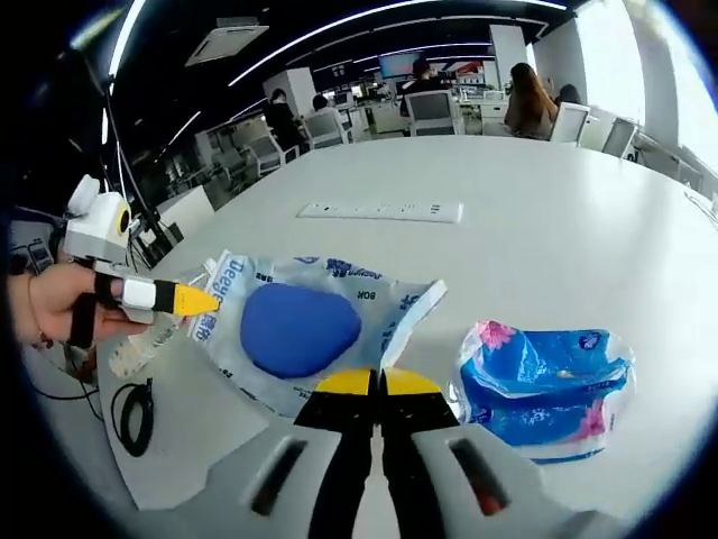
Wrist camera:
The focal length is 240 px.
Q1. Along the viewing direction, how far away is the blue tissue pack at column 544, row 376?
(a) 11.1 centimetres
(b) 7.4 centimetres
A1. (a) 11.1 centimetres

Q2. Please tell me the depth of the point at column 267, row 152 as seen from the camera.
(a) 263.8 centimetres
(b) 141.8 centimetres
(c) 76.2 centimetres
A2. (a) 263.8 centimetres

Q3. Tell me if the point at column 436, row 137 is nearer to the camera than 190 centimetres.
(a) Yes
(b) No
A3. (a) Yes

Q4. Along the viewing direction, how far away is the point at column 254, row 319?
(a) 35.5 centimetres
(b) 17.7 centimetres
A4. (b) 17.7 centimetres

Q5. What's the distance to the point at column 512, row 160 from the camera position?
(a) 174.2 centimetres
(b) 46.8 centimetres
(c) 90.3 centimetres
A5. (b) 46.8 centimetres

Q6. What's the z-distance of the point at column 542, row 200 from the camera?
(a) 16.9 centimetres
(b) 31.0 centimetres
A6. (b) 31.0 centimetres

Q7. I'm checking: the point at column 392, row 327 further than 6 centimetres from the camera?
(a) Yes
(b) No
A7. (a) Yes

